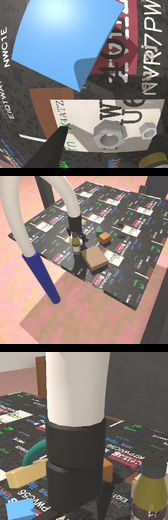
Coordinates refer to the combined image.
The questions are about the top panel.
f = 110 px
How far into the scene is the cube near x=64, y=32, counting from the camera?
1.5in

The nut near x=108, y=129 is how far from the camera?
3.2in

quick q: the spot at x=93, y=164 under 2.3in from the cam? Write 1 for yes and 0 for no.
0

